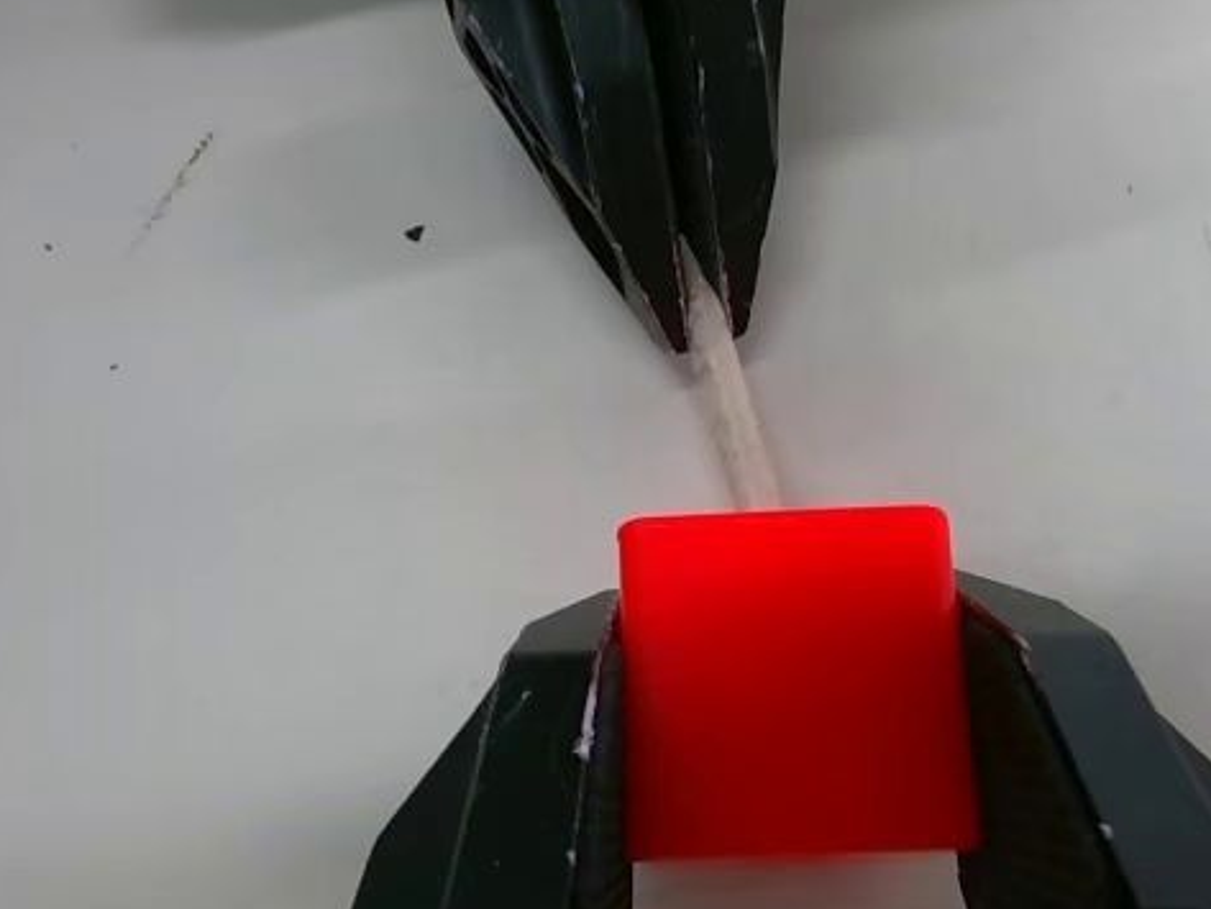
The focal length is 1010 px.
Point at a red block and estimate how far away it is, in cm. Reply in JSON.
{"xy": [789, 636], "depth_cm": 8.2}
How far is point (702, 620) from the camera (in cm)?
8.3
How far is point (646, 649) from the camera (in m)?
0.08
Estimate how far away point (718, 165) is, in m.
0.10
